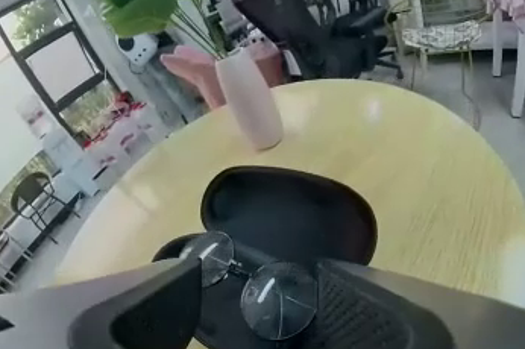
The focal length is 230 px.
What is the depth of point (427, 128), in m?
0.209
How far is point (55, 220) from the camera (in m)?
2.175
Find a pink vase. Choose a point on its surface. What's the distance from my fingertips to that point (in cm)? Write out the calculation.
Where the fingertips would meet: pixel (237, 258), depth ~ 10.7 cm
Pink vase: pixel (246, 91), depth ~ 25.9 cm
Ahead = object depth - fingertip depth = 25.9 - 10.7 = 15.2 cm
Right of the fingertips ~ 0.0 cm
Down from the fingertips ~ -12.0 cm
Total distance = sqrt(ahead**2 + right**2 + down**2) = sqrt(15.2**2 + 0.0**2 + (-12.0)**2) = 19.4 cm
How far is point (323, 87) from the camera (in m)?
0.374
